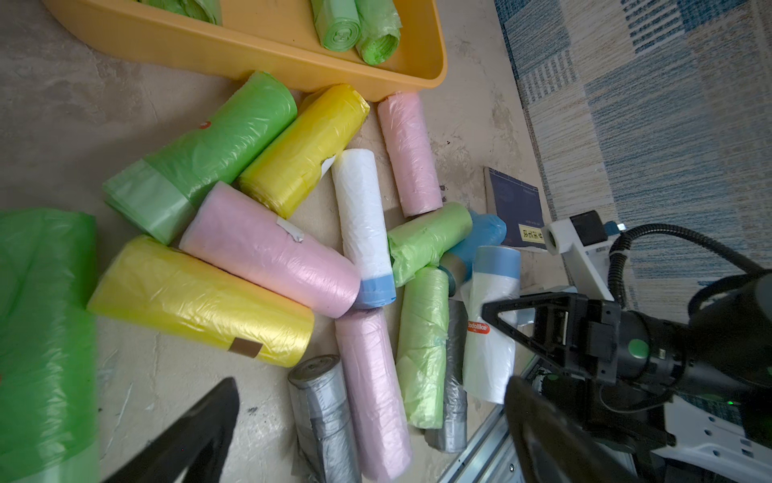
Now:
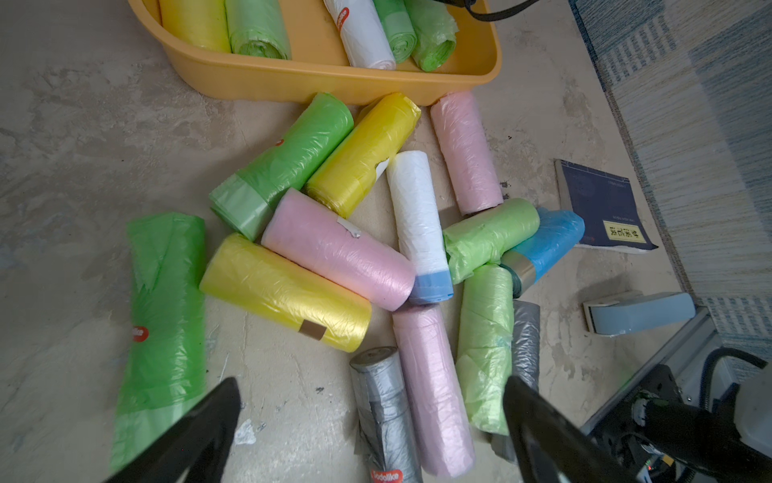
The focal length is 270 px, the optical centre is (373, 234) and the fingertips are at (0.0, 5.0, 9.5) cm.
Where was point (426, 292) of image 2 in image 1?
[370, 297]
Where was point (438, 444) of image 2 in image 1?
[378, 450]
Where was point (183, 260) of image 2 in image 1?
[60, 273]
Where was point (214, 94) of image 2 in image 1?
[112, 51]
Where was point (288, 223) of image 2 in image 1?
[216, 224]
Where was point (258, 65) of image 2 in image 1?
[177, 25]
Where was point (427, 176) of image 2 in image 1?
[374, 177]
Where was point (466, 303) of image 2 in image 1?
[406, 305]
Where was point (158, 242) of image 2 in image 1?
[17, 249]
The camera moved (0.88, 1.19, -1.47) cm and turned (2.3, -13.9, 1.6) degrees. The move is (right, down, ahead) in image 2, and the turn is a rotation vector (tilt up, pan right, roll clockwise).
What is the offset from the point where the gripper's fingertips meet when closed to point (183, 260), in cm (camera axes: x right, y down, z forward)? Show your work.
Match in image 1: (60, 273)
Lens distortion: small
With the camera's turn undone = (60, 273) rotated by (-2.3, 13.9, -1.6) degrees = (181, 281)
Parallax in y = 281 - 260 = 21 px
Pixels from centre = 281 - 234 = 47 px
Depth = (focal length · move down - pixels from centre · move ahead) / parallax = (270 · 1.19 - 47 · (-1.47)) / 21 = (321.3 - (-69.09)) / 21 = 390.39 / 21 = 18.6 cm
Right of the camera = (x - centre x) · depth / focal length = (183 - 373) · 18.6 / 270 = -13.1 cm
Down from the camera = (y - centre y) · depth / focal length = (260 - 234) · 18.6 / 270 = 1.8 cm
From the fingertips = (right, down, depth) - fingertips = (-13.1, 1.8, 18.6) - (0.0, 5.0, 9.5) = (-13.1, -3.2, 9.1) cm
If I closed now, would that point be between the fingertips? no
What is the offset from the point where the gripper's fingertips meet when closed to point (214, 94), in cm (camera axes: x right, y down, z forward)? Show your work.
Match in image 1: (112, 51)
Lens distortion: small
With the camera's turn undone = (112, 51) rotated by (-2.3, 13.9, -1.6) degrees = (217, 100)
Parallax in y = 100 - 94 = 6 px, too small to triangulate
Depth by eye ≈ 24.1 cm
Right of the camera ≈ -14.1 cm
Down from the camera ≈ -11.7 cm
From the fingertips = (right, down, depth) - fingertips = (-14.1, -11.7, 24.1) - (0.0, 5.0, 9.5) = (-14.1, -16.7, 14.6) cm
If I closed now, would that point be between the fingertips? no
